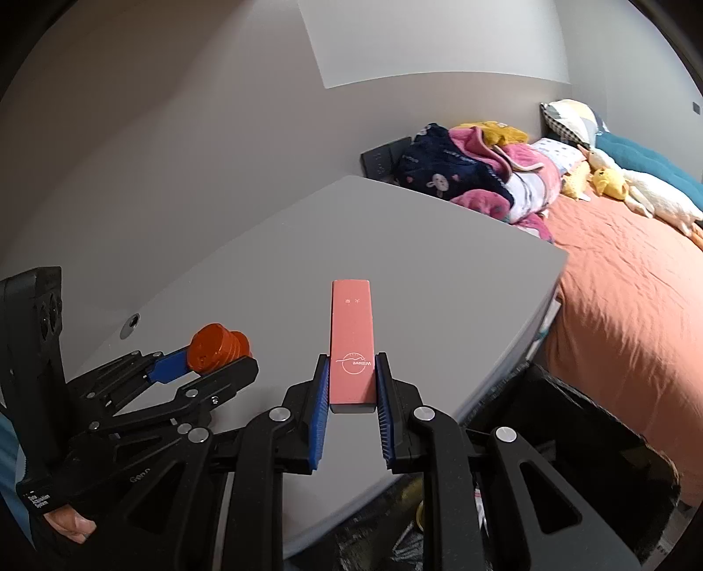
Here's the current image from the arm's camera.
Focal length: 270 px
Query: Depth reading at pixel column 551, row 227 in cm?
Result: roughly 70.5cm
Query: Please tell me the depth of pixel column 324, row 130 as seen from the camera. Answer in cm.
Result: roughly 50.3cm
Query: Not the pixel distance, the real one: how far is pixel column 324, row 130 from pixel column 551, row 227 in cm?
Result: roughly 76.6cm
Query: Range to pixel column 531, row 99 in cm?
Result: roughly 90.9cm
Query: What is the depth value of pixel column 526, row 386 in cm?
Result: roughly 27.6cm
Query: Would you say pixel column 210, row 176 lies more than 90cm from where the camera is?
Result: no
